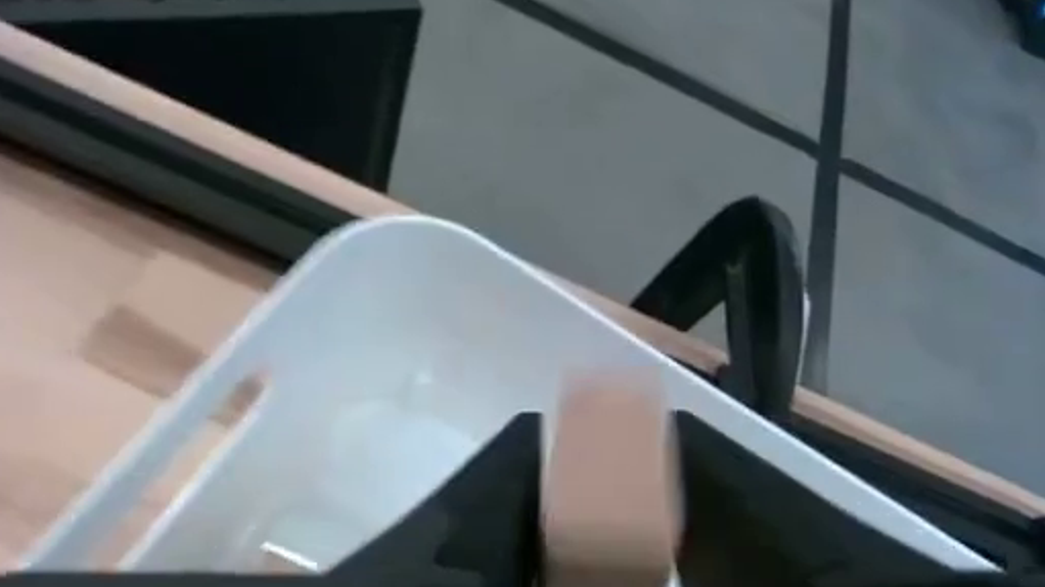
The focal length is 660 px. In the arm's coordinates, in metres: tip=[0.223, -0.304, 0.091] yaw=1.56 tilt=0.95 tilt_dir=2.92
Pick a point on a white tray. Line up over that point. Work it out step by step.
White tray: at (389, 295)
Going straight down, the gripper lands at: (603, 439)
Gap right in the image: about -0.036 m
Gap up in the image: about 0.042 m
Image right, in the arm's axes = (cos(yaw), sin(yaw)) = (cos(1.56), sin(1.56)) = (0.011, 1.000)
Image up, in the arm's axes = (-sin(yaw), cos(yaw)) = (-1.000, 0.011)
Move = gap right * image right + gap up * image up = -0.036 * (0.011, 1.000) + 0.042 * (-1.000, 0.011) = (-0.042, -0.036) m
Target = tip + move = (0.223, -0.304) + (-0.042, -0.036) = (0.181, -0.340) m
Distance to move = sqrt((-0.042)^2 + (-0.036)^2) = 0.055 m
Lined up already (within 0.02 m)? 0.055 >= 0.02, so no
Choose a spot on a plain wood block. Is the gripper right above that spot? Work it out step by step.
Plain wood block: at (610, 471)
Going straight down, the gripper lands at: (603, 439)
Gap right in the image: about -0.007 m
Gap up in the image: about -0.013 m
Image right, in the arm's axes = (cos(yaw), sin(yaw)) = (cos(1.56), sin(1.56)) = (0.011, 1.000)
Image up, in the arm's axes = (-sin(yaw), cos(yaw)) = (-1.000, 0.011)
Move = gap right * image right + gap up * image up = -0.007 * (0.011, 1.000) + (-0.013) * (-1.000, 0.011) = (0.013, -0.007) m
Target = tip + move = (0.223, -0.304) + (0.013, -0.007) = (0.236, -0.311) m
Distance to move = sqrt(0.013^2 + (-0.007)^2) = 0.015 m
Lined up (within 0.02 m)? 0.015 < 0.02, so yes
